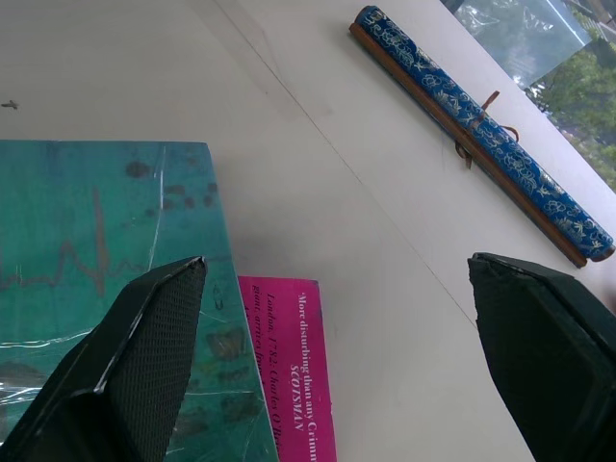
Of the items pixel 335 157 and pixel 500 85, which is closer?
pixel 335 157

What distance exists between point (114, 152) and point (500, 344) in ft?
0.577

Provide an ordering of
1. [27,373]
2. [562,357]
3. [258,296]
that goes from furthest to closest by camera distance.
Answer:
[258,296] → [27,373] → [562,357]

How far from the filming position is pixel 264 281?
0.599 ft

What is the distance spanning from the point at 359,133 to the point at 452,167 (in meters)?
0.110

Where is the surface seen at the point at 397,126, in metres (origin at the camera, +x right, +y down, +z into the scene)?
(0.092, -0.102, 0.368)

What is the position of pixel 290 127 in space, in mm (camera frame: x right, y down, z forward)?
(-10, -84, 308)

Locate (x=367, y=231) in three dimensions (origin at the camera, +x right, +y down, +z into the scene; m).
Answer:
(0.049, 0.000, 0.288)

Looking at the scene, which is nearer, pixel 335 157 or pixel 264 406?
pixel 264 406

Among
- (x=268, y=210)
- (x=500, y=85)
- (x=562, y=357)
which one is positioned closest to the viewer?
(x=562, y=357)

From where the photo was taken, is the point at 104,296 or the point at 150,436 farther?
the point at 104,296

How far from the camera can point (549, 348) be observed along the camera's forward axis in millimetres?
67

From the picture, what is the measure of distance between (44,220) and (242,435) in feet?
0.373

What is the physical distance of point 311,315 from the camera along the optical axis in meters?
0.190

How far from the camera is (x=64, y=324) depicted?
5.23 inches

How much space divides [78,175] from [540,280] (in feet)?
0.578

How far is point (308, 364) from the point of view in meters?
0.175

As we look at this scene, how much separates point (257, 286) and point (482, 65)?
486 millimetres

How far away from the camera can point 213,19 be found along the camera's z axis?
33.2 cm

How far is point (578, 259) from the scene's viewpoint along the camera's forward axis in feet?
1.319

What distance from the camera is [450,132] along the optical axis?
1.327 feet

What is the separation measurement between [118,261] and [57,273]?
0.022m

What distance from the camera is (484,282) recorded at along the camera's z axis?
0.303 ft
